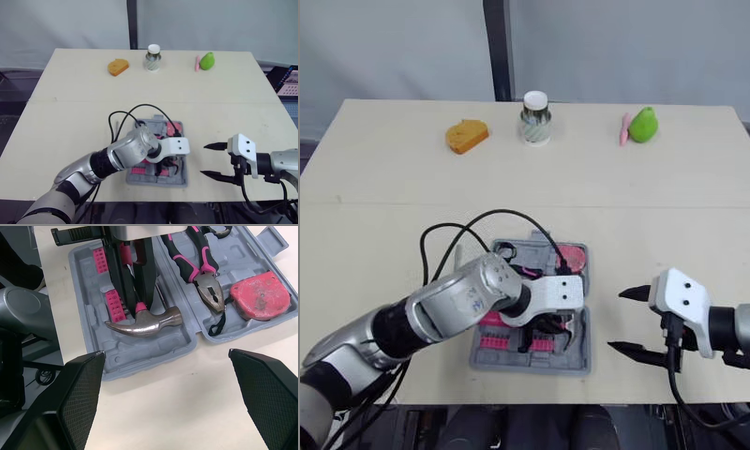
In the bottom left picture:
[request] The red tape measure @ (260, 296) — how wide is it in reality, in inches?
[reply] ~2.3 inches.
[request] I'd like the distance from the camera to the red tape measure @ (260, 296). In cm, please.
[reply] ~20.8 centimeters.
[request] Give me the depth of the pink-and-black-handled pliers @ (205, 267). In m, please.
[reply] ~0.228 meters.
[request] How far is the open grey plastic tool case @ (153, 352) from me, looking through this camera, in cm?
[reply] ~21.0 centimeters.
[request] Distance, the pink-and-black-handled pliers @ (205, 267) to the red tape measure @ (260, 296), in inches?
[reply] ~2.9 inches.
